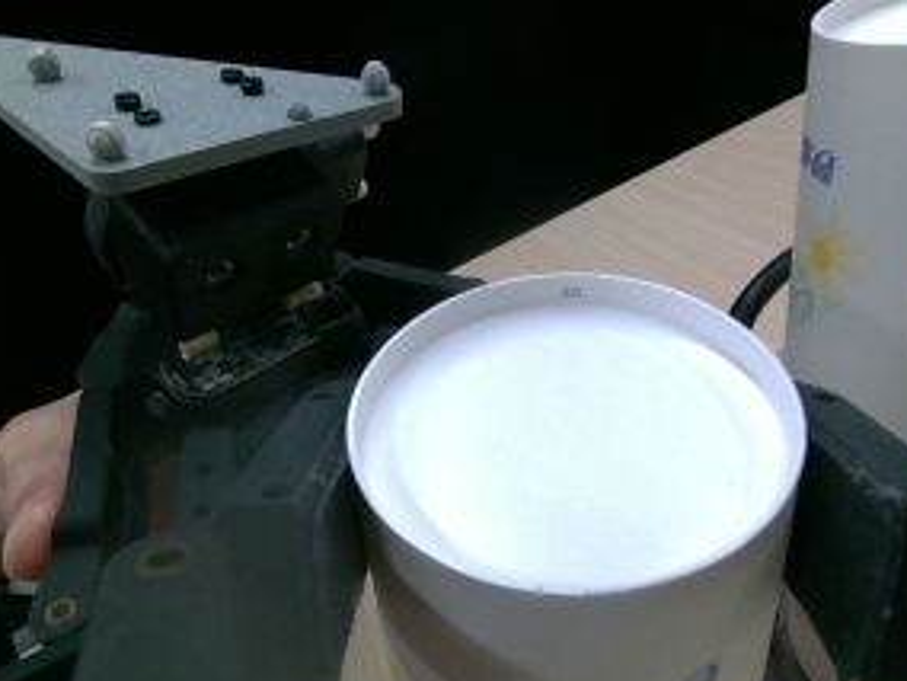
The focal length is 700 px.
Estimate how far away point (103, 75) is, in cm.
13.6
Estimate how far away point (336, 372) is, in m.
0.17
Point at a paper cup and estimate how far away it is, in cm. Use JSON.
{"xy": [576, 436], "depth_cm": 8.2}
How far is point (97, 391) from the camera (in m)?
0.15
